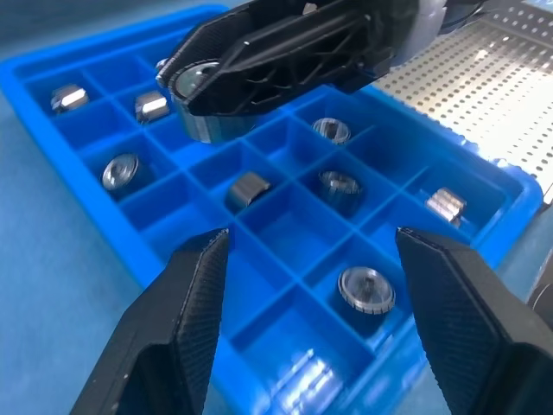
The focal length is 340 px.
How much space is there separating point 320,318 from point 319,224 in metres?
0.068

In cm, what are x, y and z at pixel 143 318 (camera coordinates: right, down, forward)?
(-2.6, 2.1, 6.4)

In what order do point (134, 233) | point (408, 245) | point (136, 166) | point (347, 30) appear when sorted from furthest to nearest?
point (136, 166) → point (134, 233) → point (347, 30) → point (408, 245)

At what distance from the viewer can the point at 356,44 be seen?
129 millimetres

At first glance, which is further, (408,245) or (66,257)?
(66,257)

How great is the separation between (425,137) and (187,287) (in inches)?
9.28

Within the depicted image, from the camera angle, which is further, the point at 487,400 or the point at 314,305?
the point at 314,305

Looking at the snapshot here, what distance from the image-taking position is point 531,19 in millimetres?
507

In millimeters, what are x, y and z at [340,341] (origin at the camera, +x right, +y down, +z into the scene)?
(34, 70, 179)

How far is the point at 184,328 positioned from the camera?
0.063 m

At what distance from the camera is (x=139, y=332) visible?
0.203 ft

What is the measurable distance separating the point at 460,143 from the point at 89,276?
10.67 inches

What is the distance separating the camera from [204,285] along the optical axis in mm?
75

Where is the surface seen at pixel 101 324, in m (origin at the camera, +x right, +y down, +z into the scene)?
(-0.106, 0.069, 0.202)

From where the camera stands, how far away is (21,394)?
181 mm

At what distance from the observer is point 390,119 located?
0.268 meters

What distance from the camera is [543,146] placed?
0.344 m

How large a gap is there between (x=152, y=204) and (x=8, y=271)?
0.349ft

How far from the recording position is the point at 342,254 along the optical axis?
0.213m

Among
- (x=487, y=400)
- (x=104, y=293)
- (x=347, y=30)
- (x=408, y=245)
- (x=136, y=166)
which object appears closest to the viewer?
(x=487, y=400)

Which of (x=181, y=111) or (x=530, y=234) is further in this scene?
(x=530, y=234)

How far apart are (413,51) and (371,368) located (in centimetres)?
13.9

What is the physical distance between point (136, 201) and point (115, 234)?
45 millimetres
